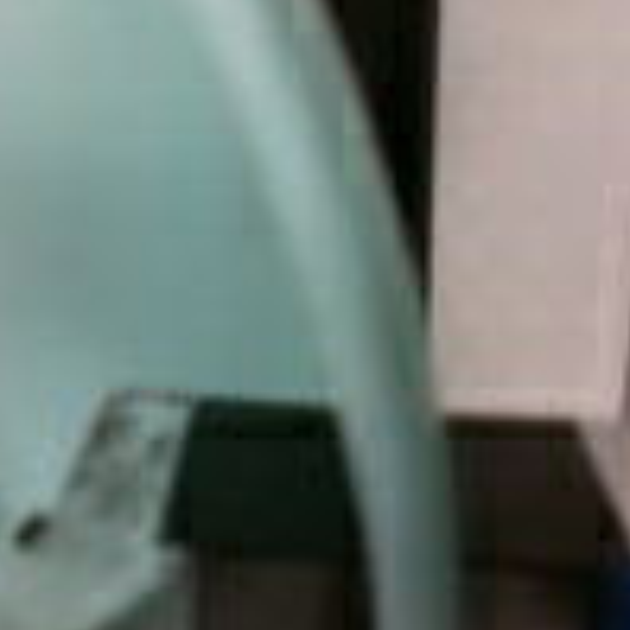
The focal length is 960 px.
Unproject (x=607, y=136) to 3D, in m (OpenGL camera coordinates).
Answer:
(0.026, 0.016, -0.087)

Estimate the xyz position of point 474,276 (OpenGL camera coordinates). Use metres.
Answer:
(0.015, 0.004, -0.094)

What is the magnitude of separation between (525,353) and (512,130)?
22 millimetres

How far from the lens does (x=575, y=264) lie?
91mm

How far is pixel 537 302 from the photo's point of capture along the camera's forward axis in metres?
0.093

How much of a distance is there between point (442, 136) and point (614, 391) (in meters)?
0.031

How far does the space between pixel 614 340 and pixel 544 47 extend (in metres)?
0.029

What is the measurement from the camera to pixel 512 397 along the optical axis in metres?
0.098

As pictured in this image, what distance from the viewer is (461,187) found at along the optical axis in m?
0.090

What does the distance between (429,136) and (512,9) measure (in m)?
0.013

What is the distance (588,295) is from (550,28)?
0.025 m

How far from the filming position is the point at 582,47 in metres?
0.084

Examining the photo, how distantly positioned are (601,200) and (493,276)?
0.040ft

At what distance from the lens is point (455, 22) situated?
0.085 m

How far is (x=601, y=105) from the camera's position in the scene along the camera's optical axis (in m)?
0.086

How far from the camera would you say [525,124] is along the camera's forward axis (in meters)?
0.087

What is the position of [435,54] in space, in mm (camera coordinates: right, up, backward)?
(11, 23, -87)

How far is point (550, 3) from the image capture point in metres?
0.084
